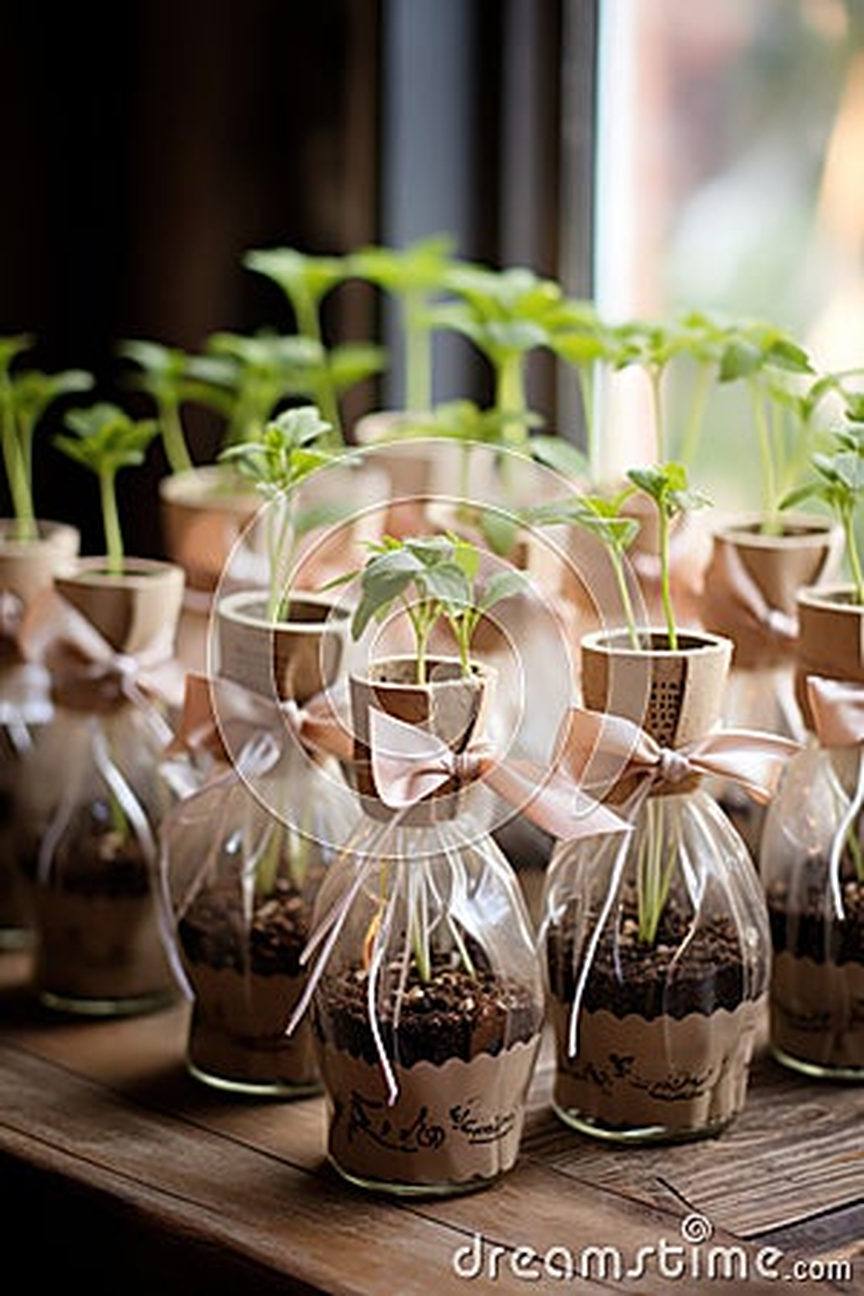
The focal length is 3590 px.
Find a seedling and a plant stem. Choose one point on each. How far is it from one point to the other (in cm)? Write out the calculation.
Seedling: pixel (280, 485), depth ~ 120.3 cm
Plant stem: pixel (764, 459), depth ~ 132.5 cm
Offset across the image ~ 17.4 cm
Depth offset = 132.5 - 120.3 = 12.2 cm
Straight-line distance = sqrt(offset across the image**2 + depth offset**2) = sqrt(17.4**2 + 12.2**2) = 21.3 cm
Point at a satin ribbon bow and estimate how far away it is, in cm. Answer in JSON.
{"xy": [479, 761], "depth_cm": 116.3}
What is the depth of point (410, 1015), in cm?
116.3
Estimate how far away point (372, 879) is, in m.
1.19
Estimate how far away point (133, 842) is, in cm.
136.3
